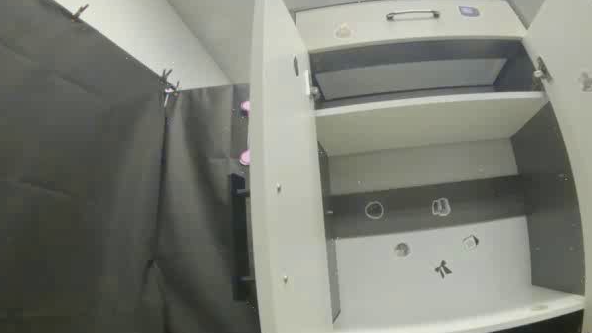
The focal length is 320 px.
Depth to pixel (181, 189), please. (in centimetres) Tell me briefly.
=> The camera's distance to pixel (181, 189) comes out to 130 cm.
Estimate how far pixel (181, 189) lies from pixel (173, 305) in the physical scene. (in centimetres) Tell me briefly.
=> The estimated distance from pixel (181, 189) to pixel (173, 305) is 57 cm.
What distance separates pixel (197, 310) from the camera? (in centimetres) Tell me briefly.
=> The camera depth at pixel (197, 310) is 112 cm.
Which is nearest the camera out of pixel (341, 187) and pixel (417, 252)? Answer in a sentence.
=> Comparing pixel (341, 187) with pixel (417, 252), the nearer to the camera is pixel (417, 252).
How far does pixel (547, 293) lie from the point of view of this shot? (in centimetres) Answer in a sentence.
=> Relative to the camera, pixel (547, 293) sits at a depth of 51 cm.
Report the depth value at pixel (173, 305). (in centimetres) Tell me briefly.
=> The distance from the camera to pixel (173, 305) is 114 cm.
how far away is pixel (479, 197) from the camera in this shot
(in centimetres) Tell me briefly.
=> Along the camera's viewing axis, pixel (479, 197) is 68 cm out.
Measure the straight-line distance from pixel (547, 293) to pixel (479, 197). (in centimetres) Tell me briefly.
=> The 3D distance between pixel (547, 293) and pixel (479, 197) comes to 33 cm.
